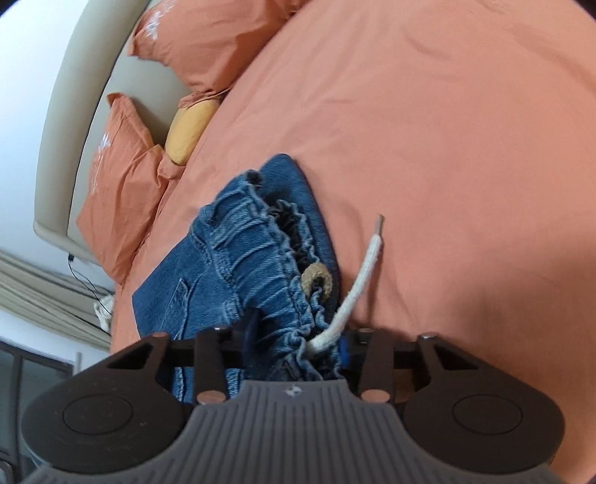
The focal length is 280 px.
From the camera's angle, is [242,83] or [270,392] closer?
[270,392]

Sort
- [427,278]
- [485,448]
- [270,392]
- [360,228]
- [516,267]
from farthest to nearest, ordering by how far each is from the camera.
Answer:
[360,228] > [427,278] > [516,267] > [270,392] > [485,448]

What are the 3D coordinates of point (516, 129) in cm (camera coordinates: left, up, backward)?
(-10.8, 6.1, -9.5)

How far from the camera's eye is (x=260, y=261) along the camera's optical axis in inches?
5.18

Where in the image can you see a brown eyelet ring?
(317, 280)

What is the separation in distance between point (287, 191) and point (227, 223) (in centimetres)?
5.2

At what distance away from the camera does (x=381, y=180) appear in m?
0.154

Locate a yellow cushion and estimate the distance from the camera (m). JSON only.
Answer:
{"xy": [190, 130], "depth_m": 0.567}

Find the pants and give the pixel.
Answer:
(209, 282)

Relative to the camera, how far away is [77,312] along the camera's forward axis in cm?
140.4

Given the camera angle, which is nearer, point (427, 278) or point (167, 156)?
point (427, 278)

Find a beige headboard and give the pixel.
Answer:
[63,123]

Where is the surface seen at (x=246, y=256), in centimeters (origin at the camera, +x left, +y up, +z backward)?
(2.7, -0.2, -13.7)

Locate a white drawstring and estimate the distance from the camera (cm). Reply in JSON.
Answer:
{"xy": [357, 286], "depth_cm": 13.1}

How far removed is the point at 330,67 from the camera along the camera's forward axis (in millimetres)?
238

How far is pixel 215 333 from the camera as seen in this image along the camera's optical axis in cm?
9.1

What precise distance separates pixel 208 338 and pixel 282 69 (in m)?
0.379

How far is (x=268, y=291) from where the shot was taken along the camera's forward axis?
0.126 meters

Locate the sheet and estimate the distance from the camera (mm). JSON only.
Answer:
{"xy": [447, 148], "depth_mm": 126}

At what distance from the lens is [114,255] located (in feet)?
2.713

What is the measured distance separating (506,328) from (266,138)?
0.282 meters

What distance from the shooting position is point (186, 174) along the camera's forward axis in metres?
0.522

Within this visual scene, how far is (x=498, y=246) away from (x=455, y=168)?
0.047 metres
